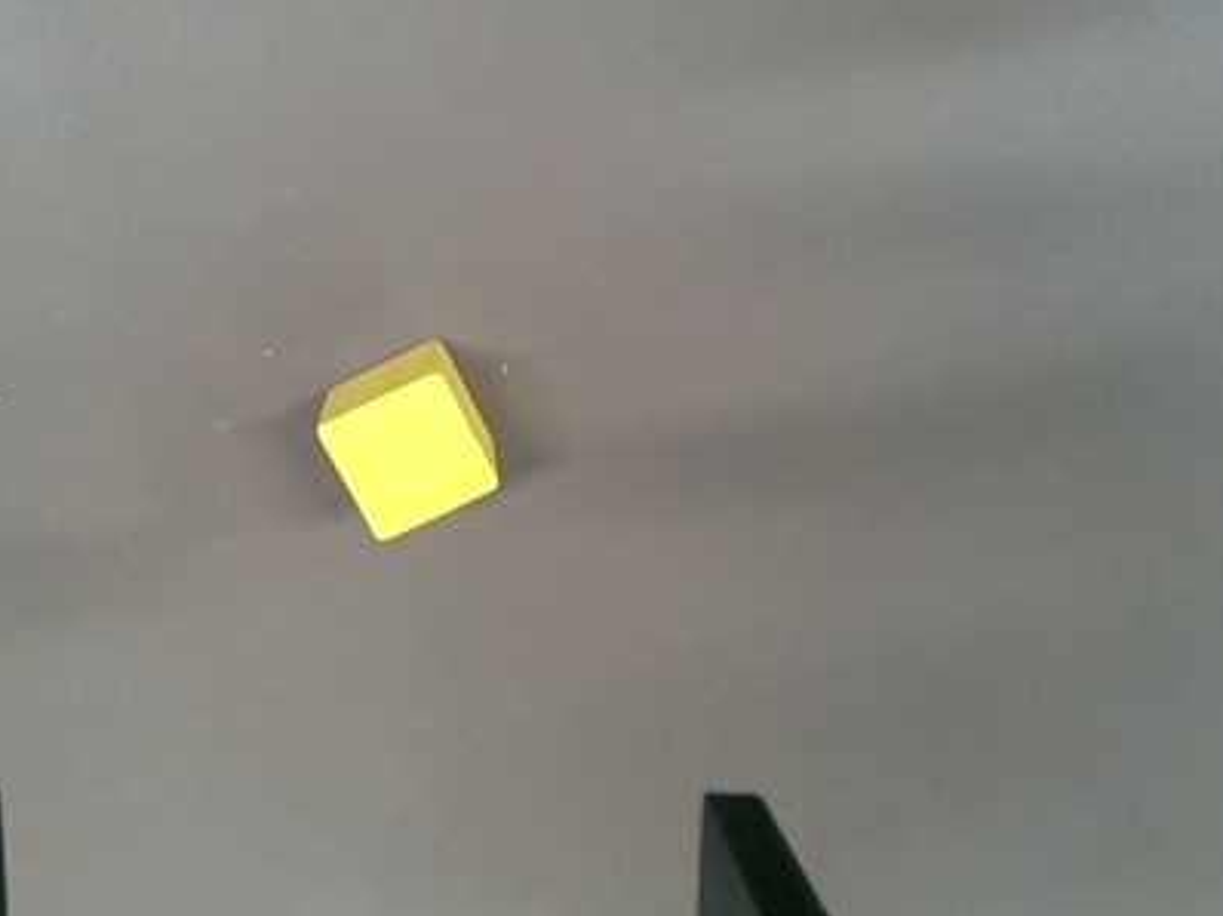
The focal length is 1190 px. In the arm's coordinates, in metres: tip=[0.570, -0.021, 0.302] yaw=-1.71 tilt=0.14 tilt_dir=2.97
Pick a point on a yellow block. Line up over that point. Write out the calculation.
Yellow block: at (410, 444)
Going straight down, the gripper lands at: (406, 363)
Gap right in the image ≈ 0.001 m
Gap up in the image ≈ -0.025 m
Image right, in the arm's axes = (cos(yaw), sin(yaw)) = (cos(-1.71), sin(-1.71)) = (-0.139, -0.990)
Image up, in the arm's axes = (-sin(yaw), cos(yaw)) = (0.990, -0.139)
Move = gap right × image right + gap up × image up = 0.001 × (-0.139, -0.990) + (-0.025) × (0.990, -0.139) = (-0.025, 0.002) m
Target = tip + move = (0.570, -0.021) + (-0.025, 0.002) = (0.545, -0.019) m
Length of the move = √((-0.025)² + 0.002²) = 0.025 m
Lined up already (within 0.02 m)? 0.025 ≥ 0.02, so no
